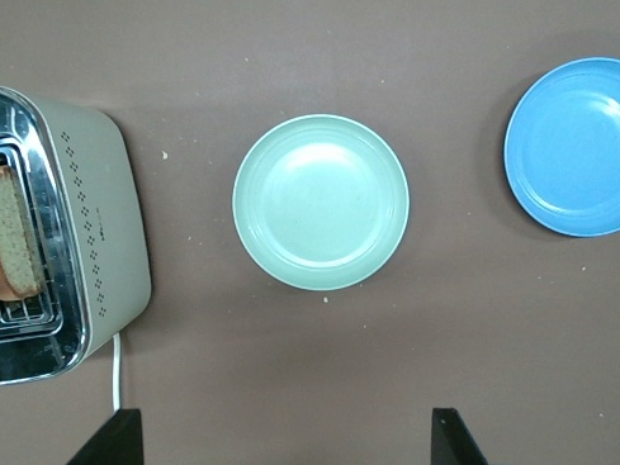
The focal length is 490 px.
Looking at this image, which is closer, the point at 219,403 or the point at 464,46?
the point at 464,46

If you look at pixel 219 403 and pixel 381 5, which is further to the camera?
pixel 219 403

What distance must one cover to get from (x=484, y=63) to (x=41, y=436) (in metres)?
0.706

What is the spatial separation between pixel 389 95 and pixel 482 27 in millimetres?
128

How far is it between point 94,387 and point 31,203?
307mm

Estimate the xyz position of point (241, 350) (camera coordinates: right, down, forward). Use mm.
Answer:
(-84, 145, 603)

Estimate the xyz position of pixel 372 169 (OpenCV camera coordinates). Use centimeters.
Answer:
(7.1, -7.2, 55.8)

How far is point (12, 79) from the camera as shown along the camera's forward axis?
1.847 feet

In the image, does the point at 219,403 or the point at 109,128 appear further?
the point at 219,403

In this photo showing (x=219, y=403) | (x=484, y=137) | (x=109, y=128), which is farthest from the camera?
(x=219, y=403)

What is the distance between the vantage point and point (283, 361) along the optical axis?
23.81 inches

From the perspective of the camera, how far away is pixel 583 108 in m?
0.549

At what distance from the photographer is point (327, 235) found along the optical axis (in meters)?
0.574

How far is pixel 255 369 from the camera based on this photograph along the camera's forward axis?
1.990 ft

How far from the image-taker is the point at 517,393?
60.6cm

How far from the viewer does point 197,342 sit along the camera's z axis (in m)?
0.603

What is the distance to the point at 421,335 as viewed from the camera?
597mm

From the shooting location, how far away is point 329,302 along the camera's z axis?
1.947 ft

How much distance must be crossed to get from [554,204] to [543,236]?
0.041 m

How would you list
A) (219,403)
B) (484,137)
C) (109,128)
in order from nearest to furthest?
(109,128)
(484,137)
(219,403)

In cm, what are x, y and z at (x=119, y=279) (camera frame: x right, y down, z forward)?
(-18.8, 4.7, 48.9)

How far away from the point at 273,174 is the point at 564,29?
368 mm

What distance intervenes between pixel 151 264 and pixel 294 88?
0.877 feet
